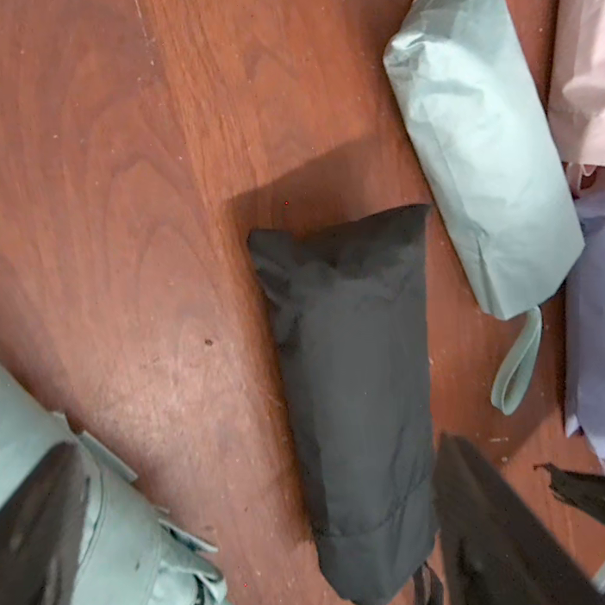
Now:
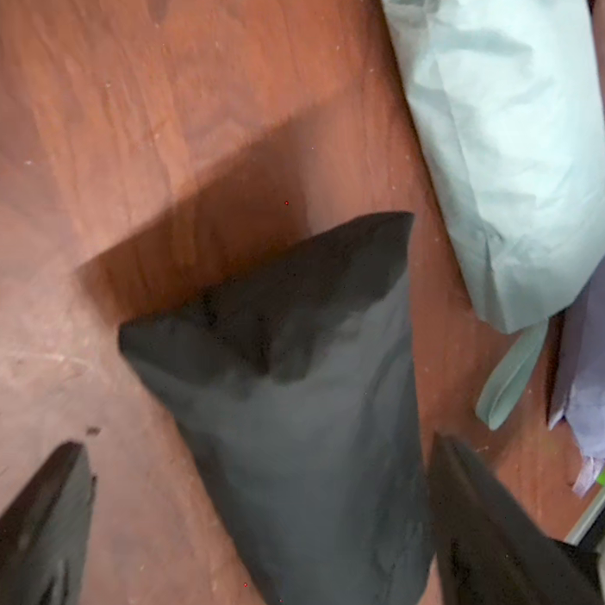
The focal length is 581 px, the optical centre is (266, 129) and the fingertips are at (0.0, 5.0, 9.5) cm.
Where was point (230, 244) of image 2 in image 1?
[294, 223]
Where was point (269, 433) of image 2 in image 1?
[337, 318]
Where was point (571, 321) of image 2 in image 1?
[569, 331]
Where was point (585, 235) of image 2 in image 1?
[553, 235]
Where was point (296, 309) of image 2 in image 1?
[353, 240]
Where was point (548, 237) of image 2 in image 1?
[521, 233]
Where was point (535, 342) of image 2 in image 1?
[534, 334]
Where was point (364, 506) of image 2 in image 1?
[394, 407]
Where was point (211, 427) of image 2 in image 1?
[298, 306]
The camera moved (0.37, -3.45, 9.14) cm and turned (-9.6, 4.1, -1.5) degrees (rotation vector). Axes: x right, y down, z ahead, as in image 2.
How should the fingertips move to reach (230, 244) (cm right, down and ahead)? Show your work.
Same point in image 1: (294, 223)
Lens distortion: small
With the camera's turn undone = (294, 223) rotated by (9.6, -4.1, 1.5) degrees = (251, 125)
Shift in y = 125 - 244 = -119 px
Pixels from centre = 125 - 129 = -4 px
Depth = (focal length * move down - pixels from centre * move ahead) / shift = (581 * (-3.45) - (-4) * 9.14) / (-119) = (-2004.45 - (-36.56)) / (-119) = -1967.89 / (-119) = 16.5 cm
Right of the camera ≈ -1.0 cm
Down from the camera ≈ 3.0 cm
From the fingertips = (right, down, depth) - fingertips = (-1.0, 3.0, 16.5) - (0.0, 5.0, 9.5) = (-1.0, -2.0, 7.0) cm
Between the fingers? no
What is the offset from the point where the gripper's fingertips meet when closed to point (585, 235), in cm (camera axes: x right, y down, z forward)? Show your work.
Same point in image 1: (553, 235)
Lens distortion: small
With the camera's turn undone = (553, 235) rotated by (9.6, -4.1, 1.5) degrees = (497, 141)
Shift in y = 141 - 235 = -94 px
Pixels from centre = 141 - 129 = 12 px
Depth = (focal length * move down - pixels from centre * move ahead) / shift = (581 * (-3.45) - 12 * 9.14) / (-94) = (-2004.45 - 109.68) / (-94) = -2114.13 / (-94) = 22.5 cm
Right of the camera ≈ 12.5 cm
Down from the camera ≈ 3.8 cm
From the fingertips = (right, down, depth) - fingertips = (12.5, 3.8, 22.5) - (0.0, 5.0, 9.5) = (12.5, -1.2, 13.0) cm
Between the fingers? no
